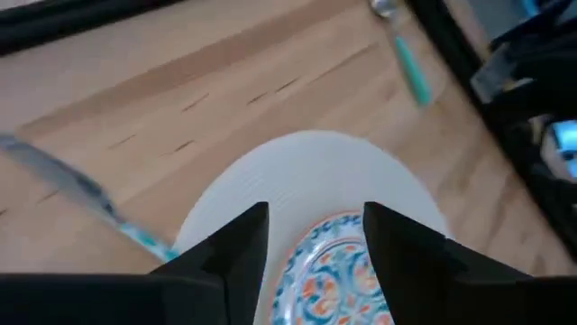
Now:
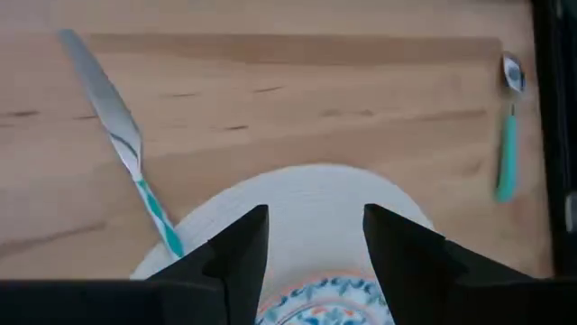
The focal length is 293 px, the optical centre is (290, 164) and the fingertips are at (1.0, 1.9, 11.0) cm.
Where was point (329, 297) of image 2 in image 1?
[327, 242]
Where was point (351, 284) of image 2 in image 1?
[339, 223]
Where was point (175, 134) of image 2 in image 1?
[136, 173]
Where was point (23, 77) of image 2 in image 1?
out of view
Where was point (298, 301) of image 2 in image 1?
[304, 257]
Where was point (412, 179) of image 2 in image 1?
[350, 121]
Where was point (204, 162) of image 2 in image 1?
[172, 184]
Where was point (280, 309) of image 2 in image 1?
[293, 270]
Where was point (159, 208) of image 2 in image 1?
[152, 239]
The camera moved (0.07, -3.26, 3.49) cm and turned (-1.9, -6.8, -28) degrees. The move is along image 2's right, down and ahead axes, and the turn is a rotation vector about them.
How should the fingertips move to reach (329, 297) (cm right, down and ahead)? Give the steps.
Same point in image 1: (327, 242)
Lens distortion: small
With the camera's turn undone = (327, 242) rotated by (1.9, 6.8, 28) degrees = (322, 250)
Parallax in y = 250 - 297 = -47 px
Pixels from centre = 250 - 164 = 86 px
Depth = (focal length * move down - pixels from centre * move ahead) / parallax = (293 * (-3.26) - 86 * 3.49) / (-47) = (-955.18 - 300.14) / (-47) = -1255.32 / (-47) = 26.7 cm
Right of the camera = (x - centre x) * depth / focal length = (329 - 290) * 26.7 / 293 = 3.6 cm
Down from the camera = (y - centre y) * depth / focal length = (297 - 164) * 26.7 / 293 = 12.1 cm
Offset = (right, down, depth) - fingertips = (3.6, 12.1, 26.7) - (1.0, 1.9, 11.0) = (2.6, 10.2, 15.7) cm
Would closing now pinch that exact spot? no
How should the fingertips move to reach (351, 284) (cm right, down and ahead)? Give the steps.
Same point in image 1: (339, 223)
Lens distortion: small
With the camera's turn undone = (339, 223) rotated by (1.9, 6.8, 28) degrees = (342, 239)
Parallax in y = 239 - 284 = -45 px
Pixels from centre = 239 - 164 = 75 px
Depth = (focal length * move down - pixels from centre * move ahead) / parallax = (293 * (-3.26) - 75 * 3.49) / (-45) = (-955.18 - 261.75) / (-45) = -1216.93 / (-45) = 27.0 cm
Right of the camera = (x - centre x) * depth / focal length = (351 - 290) * 27.0 / 293 = 5.6 cm
Down from the camera = (y - centre y) * depth / focal length = (284 - 164) * 27.0 / 293 = 11.1 cm
Offset = (right, down, depth) - fingertips = (5.6, 11.1, 27.0) - (1.0, 1.9, 11.0) = (4.6, 9.2, 16.0) cm
Would closing now pinch that exact spot? no
